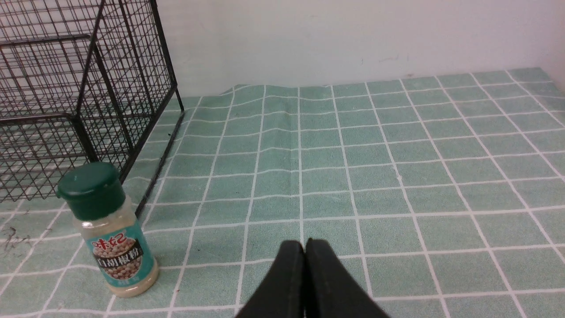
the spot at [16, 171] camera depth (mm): 462
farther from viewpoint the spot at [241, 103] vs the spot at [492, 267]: spot at [241, 103]
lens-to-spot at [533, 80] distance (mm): 537
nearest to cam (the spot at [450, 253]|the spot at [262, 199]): spot at [450, 253]
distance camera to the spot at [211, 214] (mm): 371
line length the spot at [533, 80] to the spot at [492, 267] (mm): 352
